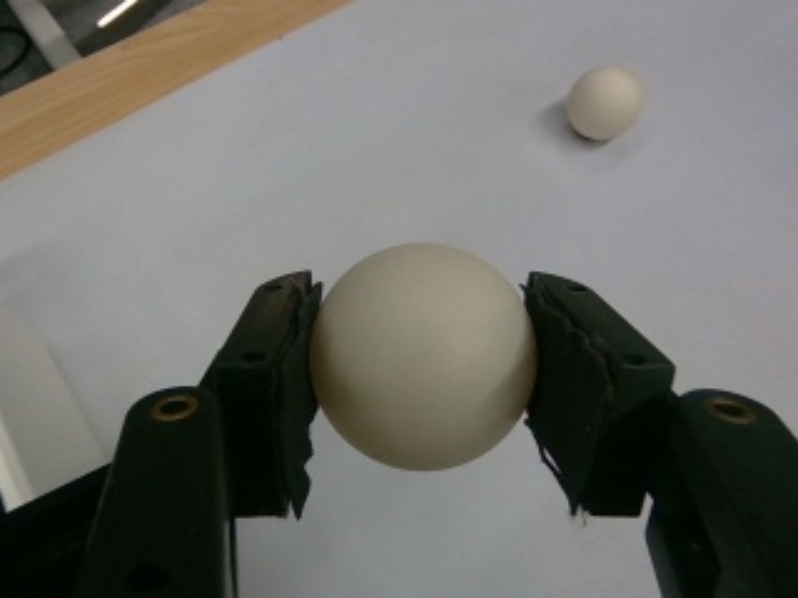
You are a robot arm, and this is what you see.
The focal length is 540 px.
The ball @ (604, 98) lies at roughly 291 mm from the camera.
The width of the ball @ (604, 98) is 39 mm.
